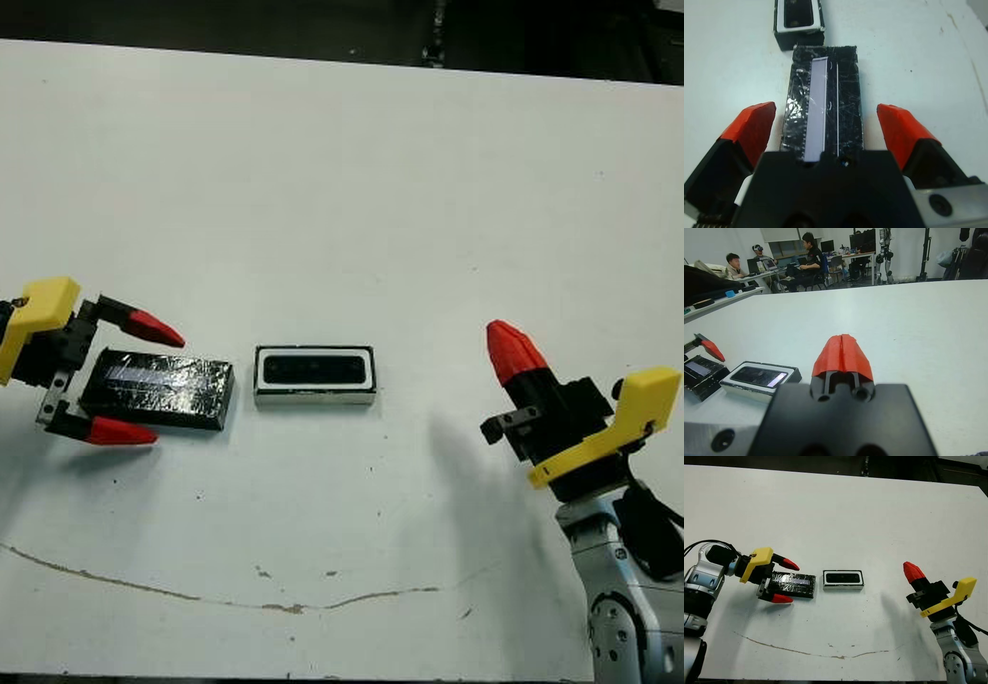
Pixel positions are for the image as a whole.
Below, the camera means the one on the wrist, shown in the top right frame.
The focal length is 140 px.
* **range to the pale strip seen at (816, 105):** 10 cm.
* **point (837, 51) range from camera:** 12 cm.
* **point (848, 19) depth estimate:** 17 cm.
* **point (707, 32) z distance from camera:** 17 cm.
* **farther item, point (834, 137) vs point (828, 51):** Point (828, 51).
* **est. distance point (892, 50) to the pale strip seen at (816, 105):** 11 cm.
